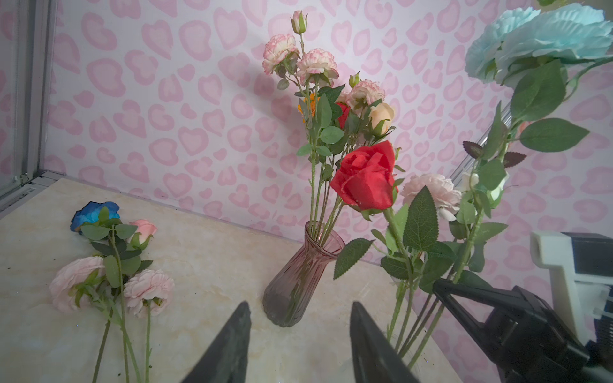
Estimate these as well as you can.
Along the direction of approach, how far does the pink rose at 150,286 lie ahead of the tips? Approximately 19.7 centimetres
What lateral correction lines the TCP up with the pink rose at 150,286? Left: 24.5 centimetres
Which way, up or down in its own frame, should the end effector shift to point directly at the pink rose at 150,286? Down
